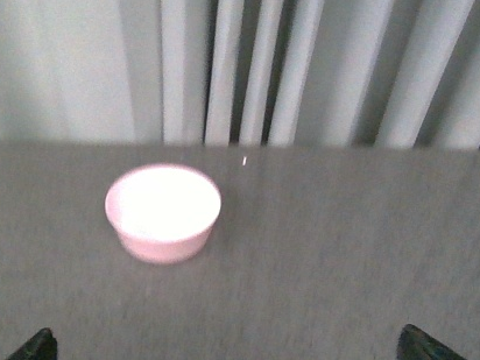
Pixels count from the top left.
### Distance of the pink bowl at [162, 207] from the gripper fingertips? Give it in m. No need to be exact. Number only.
0.43

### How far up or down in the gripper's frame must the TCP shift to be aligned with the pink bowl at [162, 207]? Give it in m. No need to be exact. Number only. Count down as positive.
0.17

